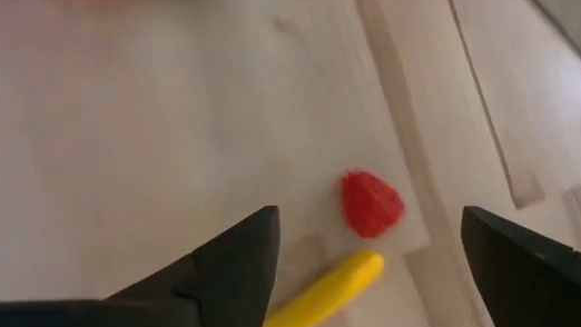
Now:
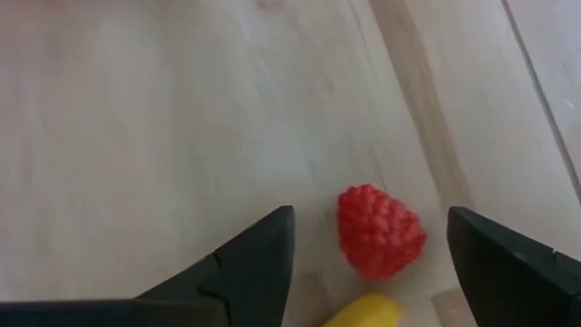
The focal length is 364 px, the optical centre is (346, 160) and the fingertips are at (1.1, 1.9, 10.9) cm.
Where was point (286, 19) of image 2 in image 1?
[300, 42]
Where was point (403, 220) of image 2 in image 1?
[389, 196]
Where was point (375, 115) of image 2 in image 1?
[366, 118]
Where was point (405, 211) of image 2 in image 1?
[390, 189]
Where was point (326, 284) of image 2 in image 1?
[325, 243]
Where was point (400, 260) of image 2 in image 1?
[385, 224]
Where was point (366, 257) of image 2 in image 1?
[360, 221]
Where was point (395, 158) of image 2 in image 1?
[381, 150]
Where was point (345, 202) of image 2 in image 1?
[344, 182]
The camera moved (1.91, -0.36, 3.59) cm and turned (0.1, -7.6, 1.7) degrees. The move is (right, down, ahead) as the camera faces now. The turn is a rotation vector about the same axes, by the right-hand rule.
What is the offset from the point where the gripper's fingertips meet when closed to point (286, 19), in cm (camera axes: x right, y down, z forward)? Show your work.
Match in image 1: (300, 42)
Lens distortion: small
Without the rotation = (300, 42) rotated by (-0.1, 7.6, -1.7) degrees = (345, 44)
Parallax in x = 345 - 286 = 59 px
Pixels from centre = 345 - 346 = -1 px
Depth = (focal length × move right - pixels from centre × move ahead) / parallax = (364 × 1.91 - (-1) × 3.59) / 59 = (695.24 - (-3.59)) / 59 = 698.83 / 59 = 11.8 cm
Right of the camera = (x - centre x) × depth / focal length = (286 - 346) × 11.8 / 364 = -1.9 cm
Down from the camera = (y - centre y) × depth / focal length = (19 - 160) × 11.8 / 364 = -4.6 cm
Offset = (right, down, depth) - fingertips = (-1.9, -4.6, 11.8) - (1.1, 1.9, 10.9) = (-3.0, -6.5, 0.9) cm
Between the fingers? no
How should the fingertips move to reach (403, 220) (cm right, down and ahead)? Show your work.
Match in image 1: (389, 196)
Lens distortion: small
Without the rotation = (389, 196) rotated by (-0.1, 7.6, -1.7) degrees = (440, 196)
Parallax in x = 440 - 403 = 37 px
Pixels from centre = 440 - 346 = 94 px
Depth = (focal length × move right - pixels from centre × move ahead) / parallax = (364 × 1.91 - 94 × 3.59) / 37 = (695.24 - 337.46) / 37 = 357.78 / 37 = 9.7 cm
Right of the camera = (x - centre x) × depth / focal length = (403 - 346) × 9.7 / 364 = 1.5 cm
Down from the camera = (y - centre y) × depth / focal length = (220 - 160) × 9.7 / 364 = 1.6 cm
Offset = (right, down, depth) - fingertips = (1.5, 1.6, 9.7) - (1.1, 1.9, 10.9) = (0.4, -0.3, -1.2) cm
Between the fingers? yes
